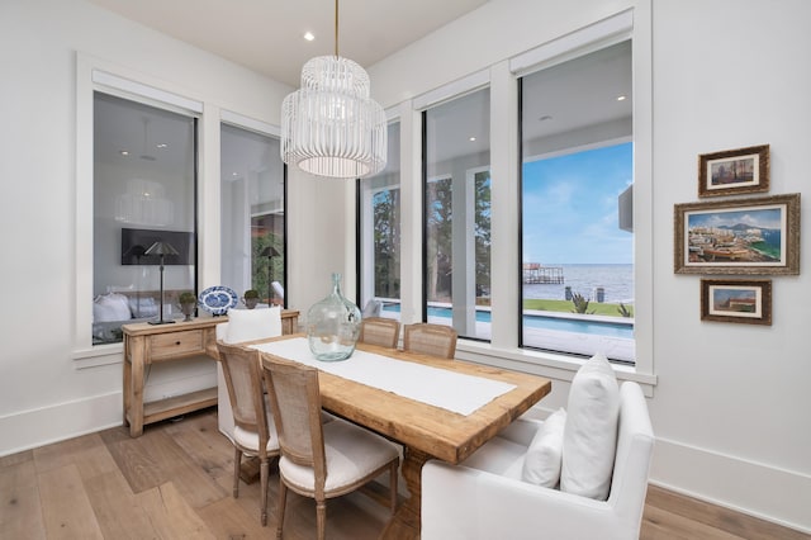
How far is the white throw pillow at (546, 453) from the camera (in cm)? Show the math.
Opposite edges: (561, 408), (548, 488)
Actual size ≈ 27.5 cm
Size in pixels = √((561 - 548)² + (488 - 408)²) = 81 px
Focal length ≈ 360 px
Distance from the camera = focal length × actual size / size in pixels = 360 × 27.5 / 81 = 122.2 cm
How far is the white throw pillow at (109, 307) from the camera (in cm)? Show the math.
Opposite edges: (92, 309), (130, 309)
Actual size ≈ 32.7 cm
Size in pixels = 130 - 92 = 38 px
Distance from the camera = focal length × actual size / size in pixels = 360 × 32.7 / 38 = 309.8 cm
